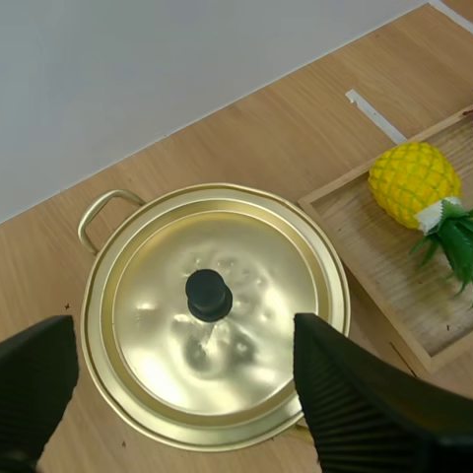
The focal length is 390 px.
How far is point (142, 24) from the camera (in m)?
0.290
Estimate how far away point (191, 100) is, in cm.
37.9
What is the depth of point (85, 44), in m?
0.280
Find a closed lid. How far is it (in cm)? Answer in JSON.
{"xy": [257, 286], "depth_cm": 24.2}
